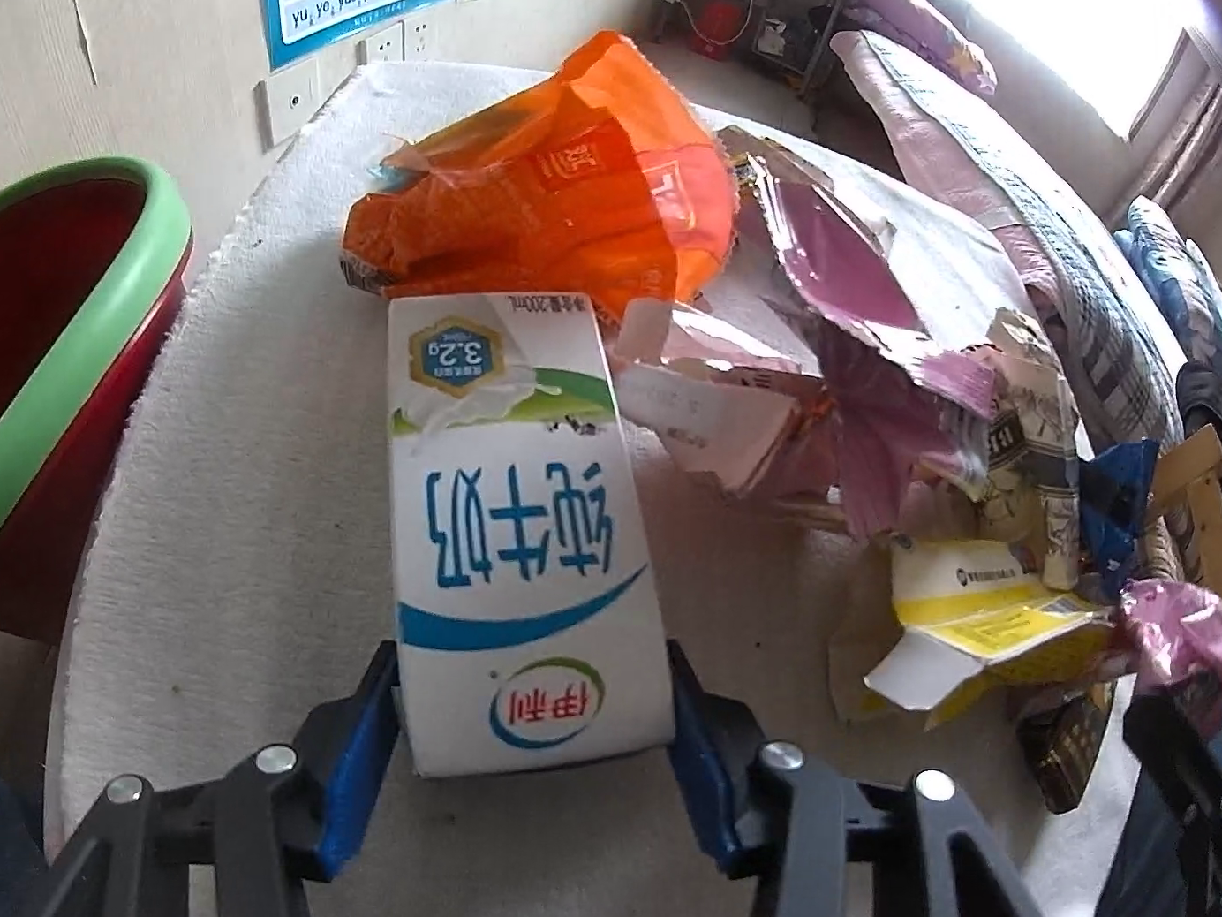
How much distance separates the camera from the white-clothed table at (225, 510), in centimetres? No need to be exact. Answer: Close to 14 cm.
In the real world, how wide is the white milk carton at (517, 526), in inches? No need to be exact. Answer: Close to 2 in.
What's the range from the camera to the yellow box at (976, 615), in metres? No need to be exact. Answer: Roughly 0.11 m from the viewpoint.
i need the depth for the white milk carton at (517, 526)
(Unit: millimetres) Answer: Roughly 105 mm from the viewpoint.
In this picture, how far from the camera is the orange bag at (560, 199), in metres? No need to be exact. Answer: Around 0.13 m.
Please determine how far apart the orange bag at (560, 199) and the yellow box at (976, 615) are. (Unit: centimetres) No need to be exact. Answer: They're about 17 cm apart.
